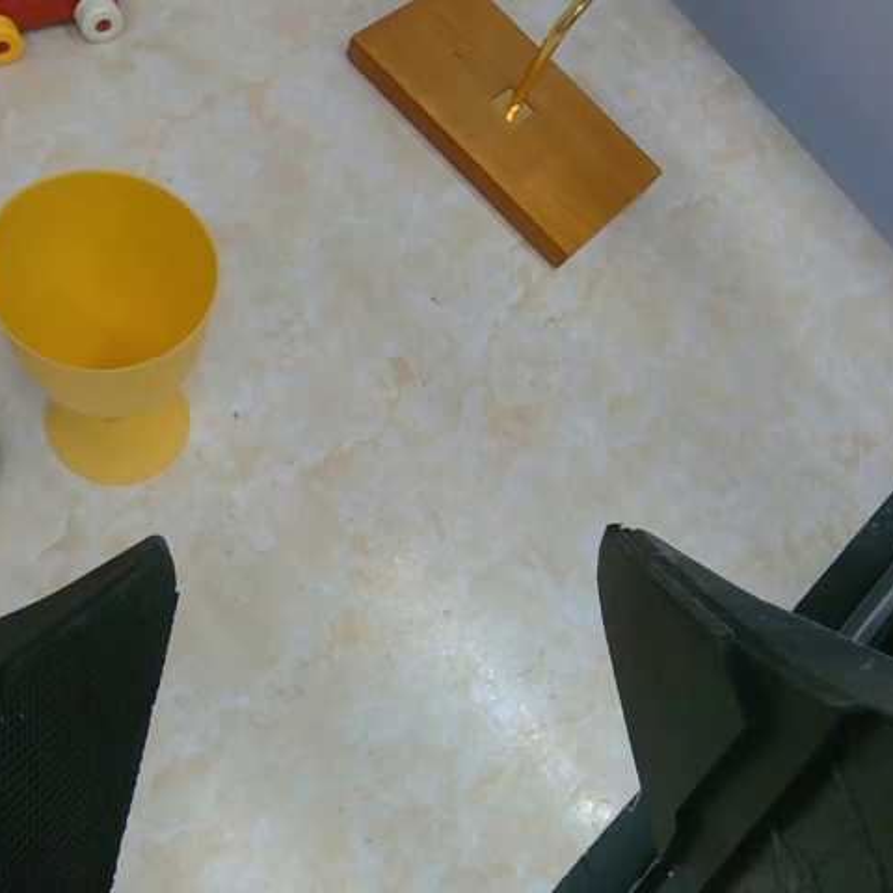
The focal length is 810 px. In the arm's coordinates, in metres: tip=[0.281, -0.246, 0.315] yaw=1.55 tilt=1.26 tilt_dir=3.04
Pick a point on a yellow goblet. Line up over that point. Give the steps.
Yellow goblet: pixel (99, 300)
Where the gripper would land: (251, 692)
Error right in the picture: about -0.089 m
Error up in the picture: about 0.159 m
Picture right, in the arm's axes = (cos(yaw), sin(yaw)) = (cos(1.55), sin(1.55)) = (0.021, 1.000)
Picture up, in the arm's axes = (-sin(yaw), cos(yaw)) = (-1.000, 0.021)
Move = error right * picture right + error up * picture up = -0.089 * (0.021, 1.000) + 0.159 * (-1.000, 0.021) = (-0.161, -0.086) m
Target = tip + move = (0.281, -0.246) + (-0.161, -0.086) = (0.120, -0.332) m
Length of the move = sqrt((-0.161)^2 + (-0.086)^2) = 0.183 m
Lined up before the move (within 0.02 m)? 0.183 >= 0.02, so no
